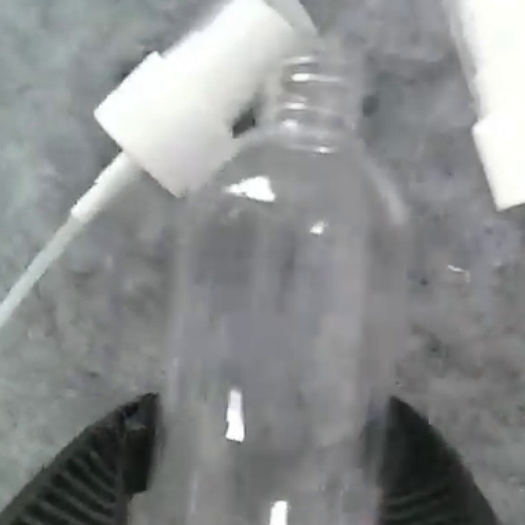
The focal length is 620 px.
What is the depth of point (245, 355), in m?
0.126
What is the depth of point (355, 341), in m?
0.129
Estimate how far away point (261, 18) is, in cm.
11.9
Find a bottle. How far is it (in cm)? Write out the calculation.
Position in the image: (254, 520)
Opposite edges: (169, 335), (392, 365)
Size in pixels = √((392 - 169)² + (365 - 335)²) = 225 px
Actual size ≈ 4.8 cm
Depth = focal length × actual size / size in pixels = 620 × 4.8 / 225 = 13.2 cm
